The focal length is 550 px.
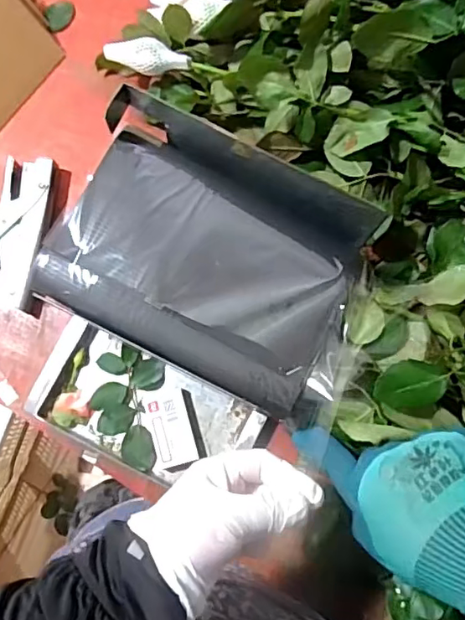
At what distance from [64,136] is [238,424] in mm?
349

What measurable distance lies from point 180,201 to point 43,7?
0.35 metres

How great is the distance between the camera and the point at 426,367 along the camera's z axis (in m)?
0.38

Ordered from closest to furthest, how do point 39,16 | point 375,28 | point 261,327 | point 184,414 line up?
point 261,327, point 375,28, point 184,414, point 39,16

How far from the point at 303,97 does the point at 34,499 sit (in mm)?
1099

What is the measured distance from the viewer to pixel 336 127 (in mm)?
511

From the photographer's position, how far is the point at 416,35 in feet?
1.45

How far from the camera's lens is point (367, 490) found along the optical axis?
13.57 inches

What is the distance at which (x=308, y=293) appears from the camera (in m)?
0.39

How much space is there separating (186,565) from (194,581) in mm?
14

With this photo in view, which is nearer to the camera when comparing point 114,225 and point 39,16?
point 114,225

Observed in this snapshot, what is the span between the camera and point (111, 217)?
41.1 centimetres

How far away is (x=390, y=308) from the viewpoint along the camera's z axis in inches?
16.04

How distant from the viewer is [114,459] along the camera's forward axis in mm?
517

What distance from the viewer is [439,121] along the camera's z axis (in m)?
0.49

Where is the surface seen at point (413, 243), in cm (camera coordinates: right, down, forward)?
(18.2, -6.7, 55.7)

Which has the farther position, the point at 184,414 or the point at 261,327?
the point at 184,414

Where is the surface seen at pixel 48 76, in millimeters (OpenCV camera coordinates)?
(-195, -245, 587)

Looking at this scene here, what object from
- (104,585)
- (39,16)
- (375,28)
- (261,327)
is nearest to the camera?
(104,585)

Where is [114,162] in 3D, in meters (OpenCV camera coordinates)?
(-0.090, -0.111, 0.420)

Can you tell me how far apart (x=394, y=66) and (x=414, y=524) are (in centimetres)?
38.5

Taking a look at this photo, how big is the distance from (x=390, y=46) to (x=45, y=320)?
0.40m

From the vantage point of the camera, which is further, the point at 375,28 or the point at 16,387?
the point at 16,387
